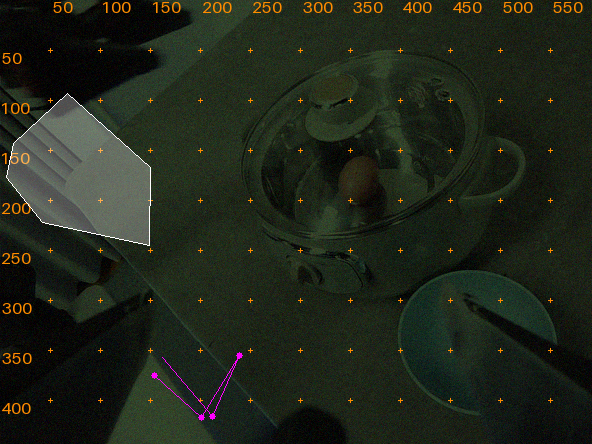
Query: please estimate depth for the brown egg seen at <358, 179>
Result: 42.8 cm.
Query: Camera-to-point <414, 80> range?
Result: 41.3 cm.
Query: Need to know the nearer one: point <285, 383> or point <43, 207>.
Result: Point <285, 383>.
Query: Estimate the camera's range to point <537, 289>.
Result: 39.5 cm.
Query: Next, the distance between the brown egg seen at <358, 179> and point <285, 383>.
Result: 22.2 cm.
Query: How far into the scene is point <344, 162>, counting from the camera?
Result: 49.4 cm.
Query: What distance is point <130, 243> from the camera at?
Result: 63.7 cm.
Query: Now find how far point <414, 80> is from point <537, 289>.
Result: 23.2 cm.
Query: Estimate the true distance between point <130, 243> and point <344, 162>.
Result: 35.8 cm.
